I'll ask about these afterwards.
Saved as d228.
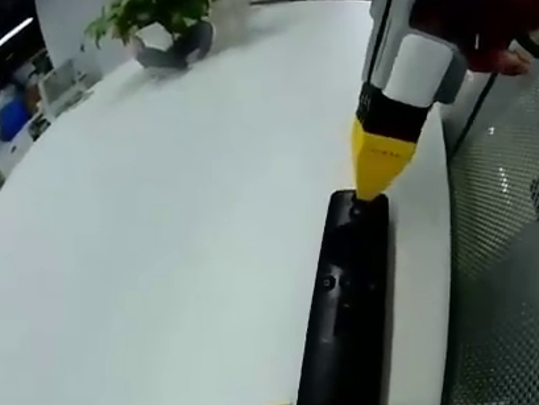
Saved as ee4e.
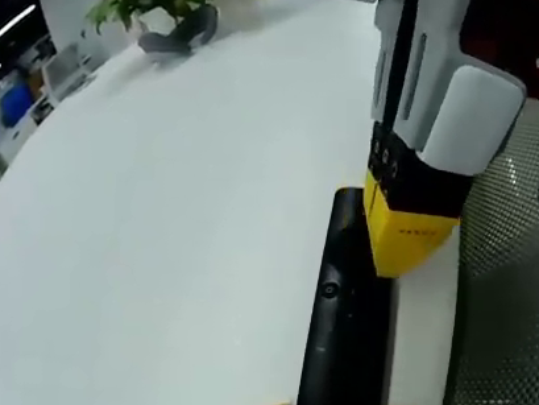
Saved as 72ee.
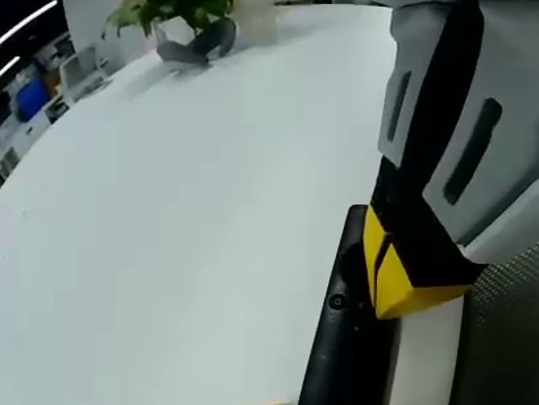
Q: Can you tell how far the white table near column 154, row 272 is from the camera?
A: Roughly 0.188 m.
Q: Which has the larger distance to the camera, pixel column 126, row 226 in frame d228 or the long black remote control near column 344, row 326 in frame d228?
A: Pixel column 126, row 226 in frame d228.
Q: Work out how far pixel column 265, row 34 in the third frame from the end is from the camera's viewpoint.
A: Roughly 0.595 m.
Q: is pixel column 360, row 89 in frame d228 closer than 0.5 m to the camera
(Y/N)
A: Y.
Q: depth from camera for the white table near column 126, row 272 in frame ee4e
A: Roughly 0.188 m.
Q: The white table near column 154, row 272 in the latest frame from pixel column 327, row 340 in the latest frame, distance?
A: Roughly 0.132 m.
